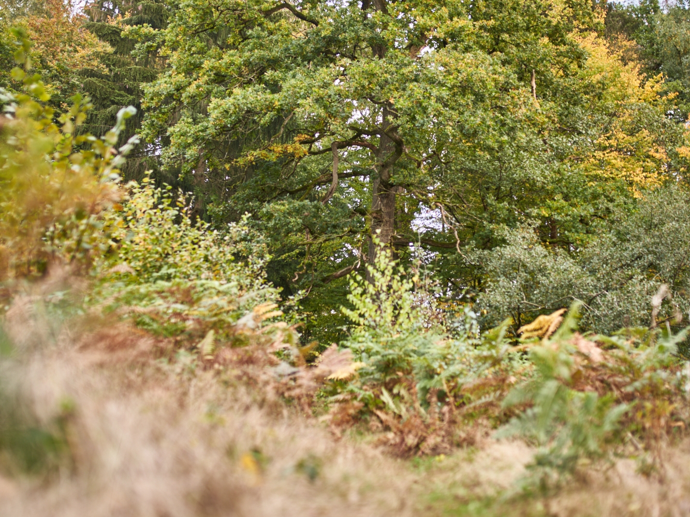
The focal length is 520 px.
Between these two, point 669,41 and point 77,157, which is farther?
point 669,41

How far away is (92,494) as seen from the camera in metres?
1.89

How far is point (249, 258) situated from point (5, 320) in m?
6.09

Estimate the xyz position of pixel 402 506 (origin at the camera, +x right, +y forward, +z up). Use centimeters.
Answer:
(29, 257, -124)

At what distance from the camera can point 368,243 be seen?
46.9 feet

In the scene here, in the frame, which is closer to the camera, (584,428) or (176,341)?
(584,428)

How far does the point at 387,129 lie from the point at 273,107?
9.44 feet

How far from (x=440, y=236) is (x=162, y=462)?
16.1 m

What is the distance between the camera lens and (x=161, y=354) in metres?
4.27

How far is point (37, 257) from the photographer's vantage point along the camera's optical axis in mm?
3976

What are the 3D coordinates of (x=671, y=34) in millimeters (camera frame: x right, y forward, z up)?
(14867, 23477, 10230)

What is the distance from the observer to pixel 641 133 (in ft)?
49.5

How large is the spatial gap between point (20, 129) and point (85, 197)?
0.65 metres

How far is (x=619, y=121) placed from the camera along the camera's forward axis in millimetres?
15254

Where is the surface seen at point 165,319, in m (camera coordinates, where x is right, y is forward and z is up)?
(-1.57, 4.50, -0.53)

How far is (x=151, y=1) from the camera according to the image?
70.4 feet

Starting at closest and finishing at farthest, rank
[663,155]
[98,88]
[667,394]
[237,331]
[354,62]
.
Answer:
[667,394] → [237,331] → [354,62] → [663,155] → [98,88]

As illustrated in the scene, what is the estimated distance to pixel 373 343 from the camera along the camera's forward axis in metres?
5.63

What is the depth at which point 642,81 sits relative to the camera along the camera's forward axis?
2281cm

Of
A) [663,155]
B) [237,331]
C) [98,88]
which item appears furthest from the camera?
[98,88]

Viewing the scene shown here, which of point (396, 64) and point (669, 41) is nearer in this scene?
point (396, 64)

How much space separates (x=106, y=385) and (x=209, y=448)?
0.83 m

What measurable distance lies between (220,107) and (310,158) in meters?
7.19
